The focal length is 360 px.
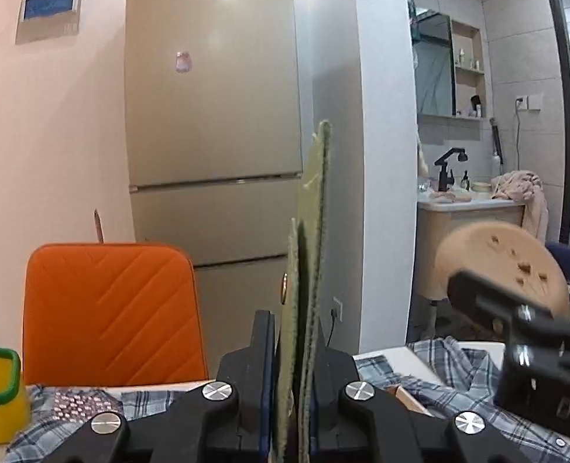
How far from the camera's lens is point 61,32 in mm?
1163

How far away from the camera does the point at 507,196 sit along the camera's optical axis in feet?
4.94

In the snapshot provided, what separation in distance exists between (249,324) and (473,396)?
850 millimetres

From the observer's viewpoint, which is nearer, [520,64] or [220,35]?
[220,35]

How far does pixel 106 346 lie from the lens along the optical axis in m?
0.53

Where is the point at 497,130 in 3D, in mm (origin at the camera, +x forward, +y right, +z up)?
(1883, 1311, 617)

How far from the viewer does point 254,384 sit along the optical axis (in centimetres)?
7.8

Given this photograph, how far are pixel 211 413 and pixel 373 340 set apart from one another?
1.44m

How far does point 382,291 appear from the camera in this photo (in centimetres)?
135.5

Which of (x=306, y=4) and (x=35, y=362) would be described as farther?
(x=306, y=4)

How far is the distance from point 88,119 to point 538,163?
7.460 ft

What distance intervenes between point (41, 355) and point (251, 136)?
789 millimetres

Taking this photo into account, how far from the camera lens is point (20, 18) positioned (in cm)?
107.4

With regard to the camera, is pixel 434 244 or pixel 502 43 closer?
pixel 434 244

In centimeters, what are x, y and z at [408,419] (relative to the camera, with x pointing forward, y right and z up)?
(6.2, 2.5, -3.8)

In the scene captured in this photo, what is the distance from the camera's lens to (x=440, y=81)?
1.71 meters

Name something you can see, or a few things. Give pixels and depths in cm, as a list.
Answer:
- plaid shirt [459, 370]: 43.9 cm
- fridge [213, 101]: 96.4 cm
- orange chair [110, 306]: 53.0 cm

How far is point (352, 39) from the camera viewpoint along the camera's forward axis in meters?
1.18
